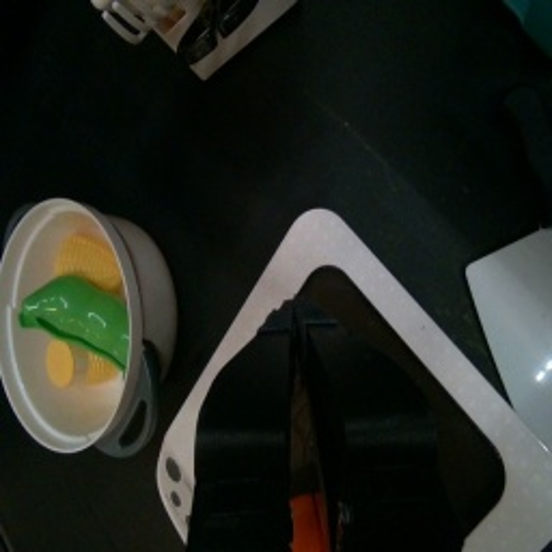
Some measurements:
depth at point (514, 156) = 17.2 cm
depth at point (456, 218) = 18.1 cm
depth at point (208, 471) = 7.1 cm
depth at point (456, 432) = 15.6 cm
